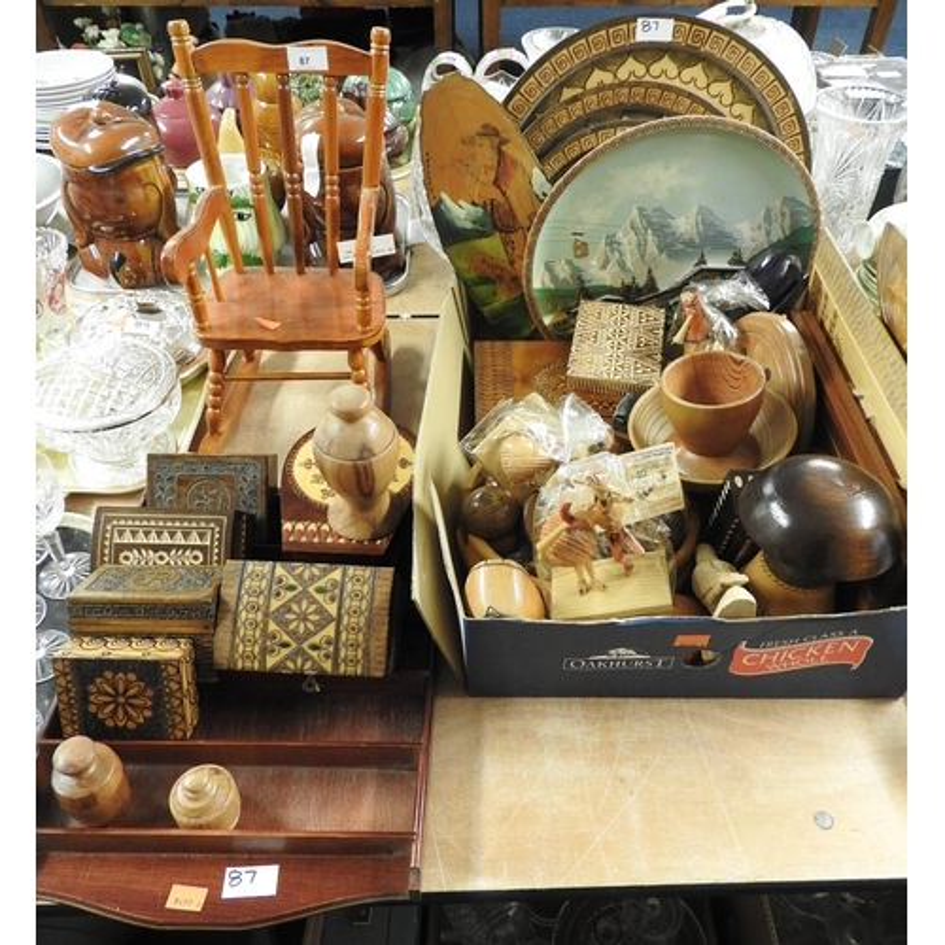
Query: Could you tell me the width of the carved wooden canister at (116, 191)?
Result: 13.9 cm
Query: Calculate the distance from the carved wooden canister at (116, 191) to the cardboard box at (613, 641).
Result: 85.8 cm
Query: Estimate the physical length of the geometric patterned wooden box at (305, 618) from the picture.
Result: 15.0 cm
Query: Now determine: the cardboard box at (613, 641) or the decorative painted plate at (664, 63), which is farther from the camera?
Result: the decorative painted plate
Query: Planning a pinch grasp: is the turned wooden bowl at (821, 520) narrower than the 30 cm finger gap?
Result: yes
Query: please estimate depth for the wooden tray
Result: 115.5 cm
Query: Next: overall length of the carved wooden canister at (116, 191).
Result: 23.4 cm
